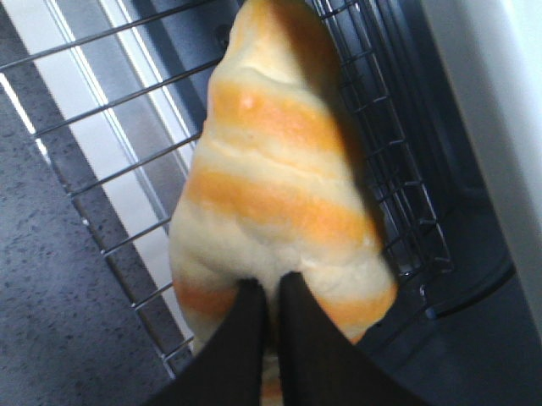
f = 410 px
Question: Who is nearer to the camera, pixel (218, 277) or pixel (53, 339)? Answer in a sentence.
Answer: Pixel (218, 277) is closer.

Question: How far away from the viewer does pixel (54, 205) sit in centimetres? Answer in a sentence.
Answer: The camera is 20.7 centimeters from pixel (54, 205).

Question: Which one is closer to the lens, pixel (373, 358) or pixel (221, 166), in this image? Answer in a sentence.
Answer: That's pixel (221, 166).

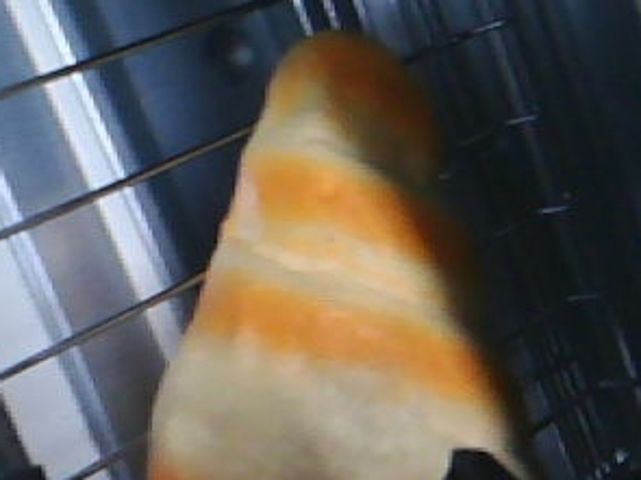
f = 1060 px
Question: Who is nearer to the camera, pixel (16, 18) or pixel (333, 344)? Answer in a sentence.
Answer: Pixel (333, 344) is closer.

Question: How far away from the viewer does pixel (396, 172) sit in centimetres? Answer in a sentence.
Answer: The camera is 20.2 centimeters from pixel (396, 172).

Question: Which one is closer to the lens, pixel (7, 455) or pixel (583, 281), in this image? Answer in a sentence.
Answer: That's pixel (7, 455).

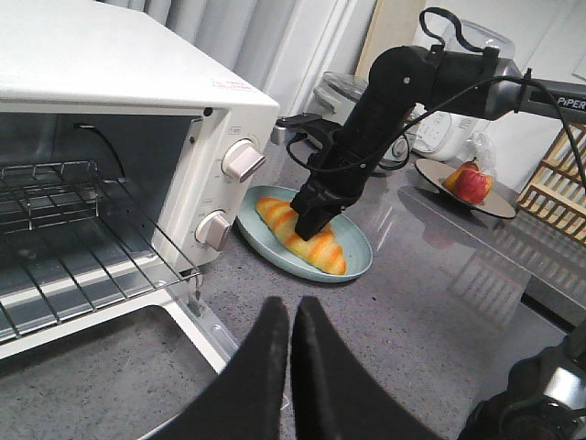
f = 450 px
Question: Who is nearer to the camera, pixel (261, 269) or pixel (380, 277)? Answer in a sentence.
Answer: Pixel (261, 269) is closer.

Question: How far away from the viewer does pixel (330, 296) sit in centimetres? Answer in a sentence.
Answer: The camera is 52.7 centimeters from pixel (330, 296).

Question: Which one is closer to the lens, pixel (343, 247) or pixel (165, 248), in this image? Answer in a sentence.
Answer: That's pixel (165, 248).

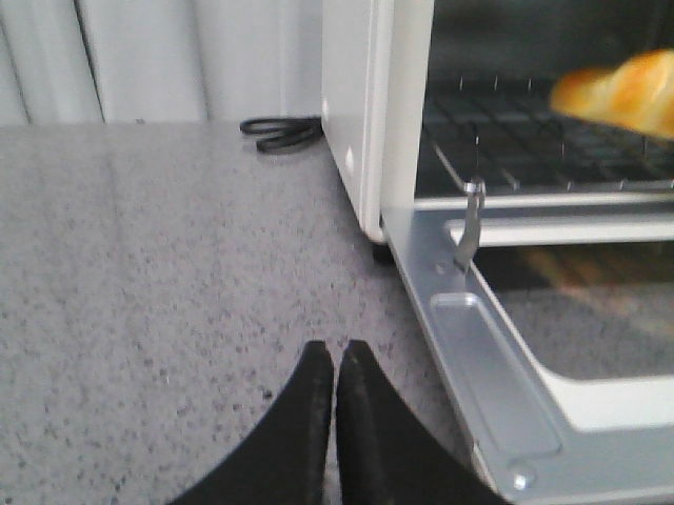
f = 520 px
Question: Who is nearer to the camera, pixel (67, 295) or pixel (30, 394)? Answer in a sentence.
Answer: Pixel (30, 394) is closer.

Question: How far away from the viewer does pixel (160, 326) sit in centimetres? Answer in a sentence.
Answer: The camera is 24.5 centimeters from pixel (160, 326).

Question: Which one is closer to the lens, pixel (625, 266) or pixel (6, 335), in this image? Answer in a sentence.
Answer: That's pixel (6, 335).

